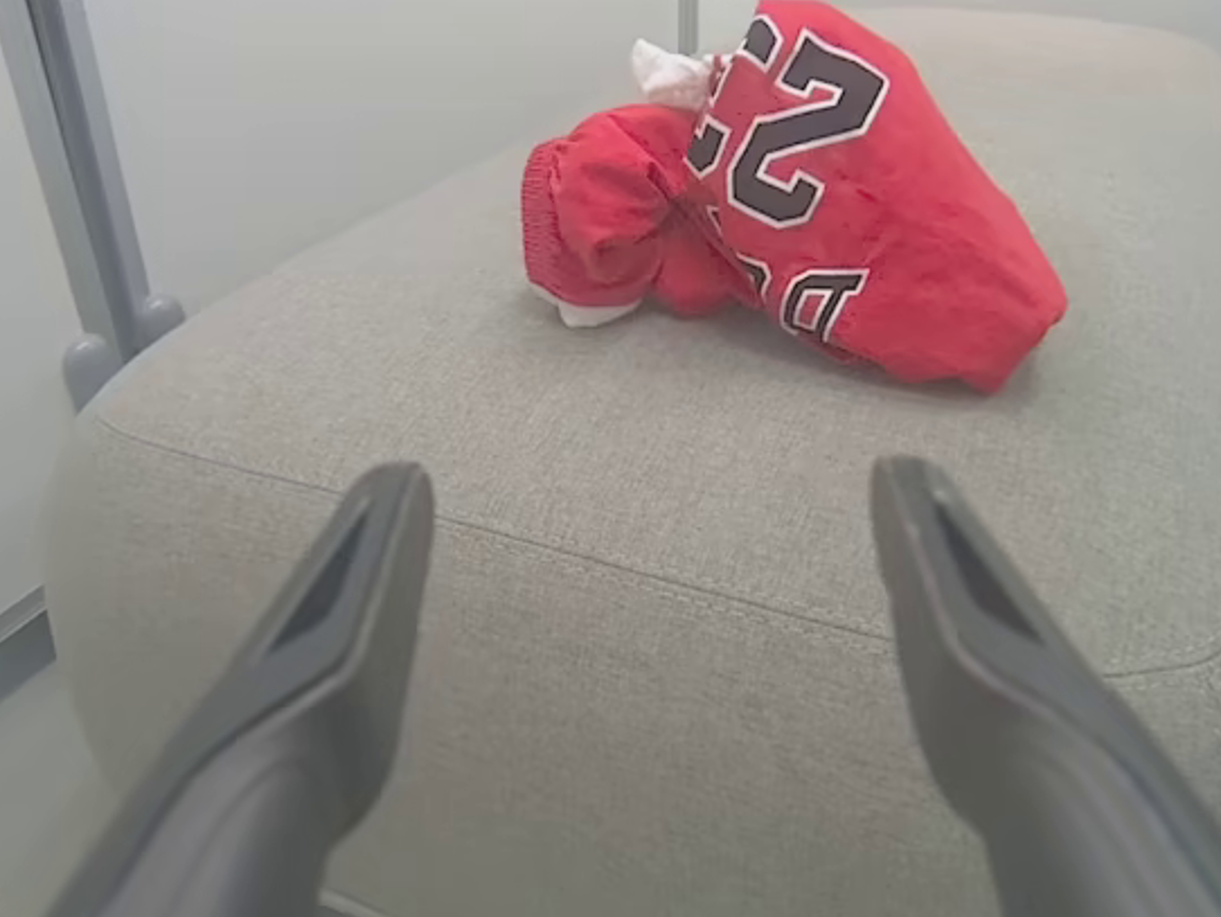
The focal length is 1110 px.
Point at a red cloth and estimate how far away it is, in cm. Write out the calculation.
Pixel: (805, 203)
Edge pixels: (580, 127), (1025, 228)
Apparent size = √((1025 − 580)² + (228 − 127)²) = 456 px
Real size ≈ 18.3 cm
Distance from the camera = focal length × real size / apparent size = 1110 × 18.3 / 456 = 44.5 cm
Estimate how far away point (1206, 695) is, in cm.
34.3
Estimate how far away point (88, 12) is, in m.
0.743
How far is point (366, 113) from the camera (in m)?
1.039
